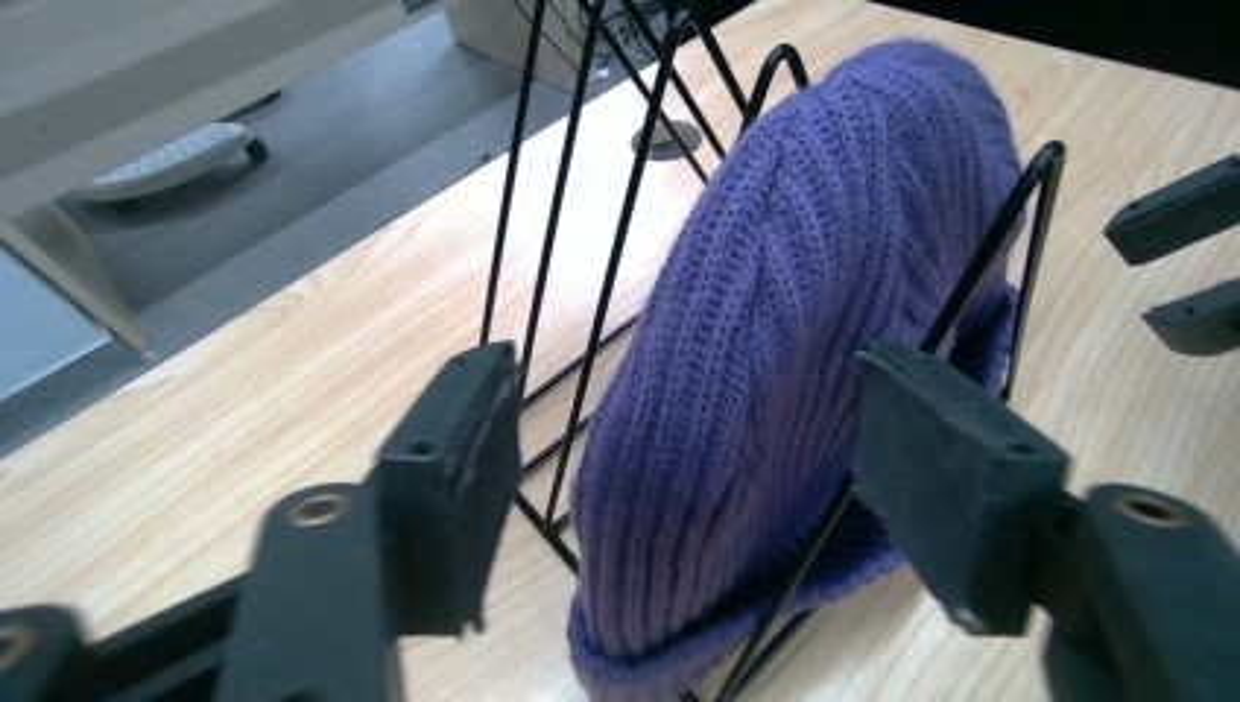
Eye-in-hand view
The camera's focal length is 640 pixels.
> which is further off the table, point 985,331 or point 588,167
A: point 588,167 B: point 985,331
B
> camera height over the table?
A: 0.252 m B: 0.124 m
A
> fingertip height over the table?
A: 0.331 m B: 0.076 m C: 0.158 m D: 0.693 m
C
